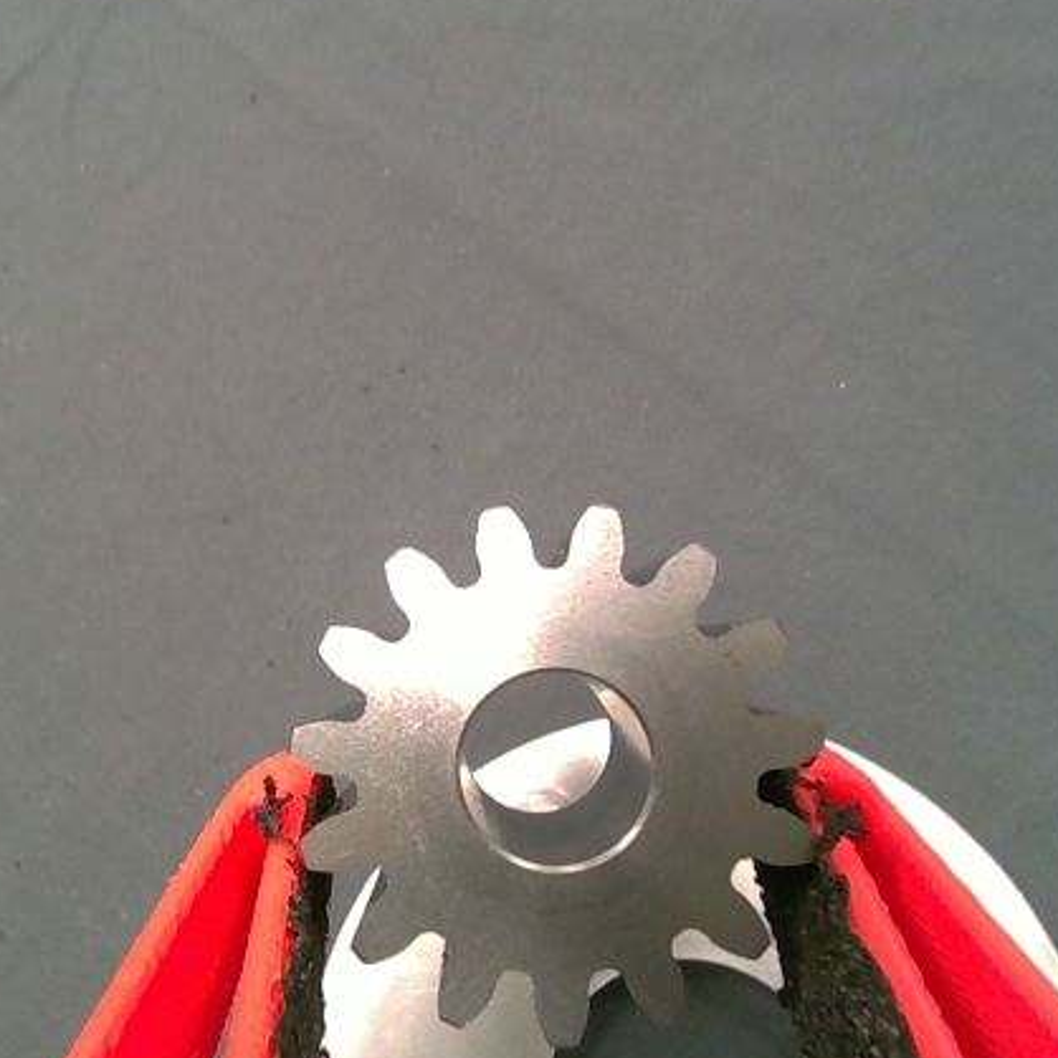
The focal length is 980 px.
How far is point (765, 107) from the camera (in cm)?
21.6
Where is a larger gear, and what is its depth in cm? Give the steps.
Pixel: (555, 920)
Opposite edges: (471, 586), (668, 1016)
Span in pixels = sqrt((668 - 471)^2 + (1016 - 586)^2) = 473 px
True span ≈ 3.6 cm
Depth = focal length * true span / span in pixels = 980 * 3.6 / 473 = 7.5 cm
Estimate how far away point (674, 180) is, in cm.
21.4
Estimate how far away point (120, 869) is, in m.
0.193
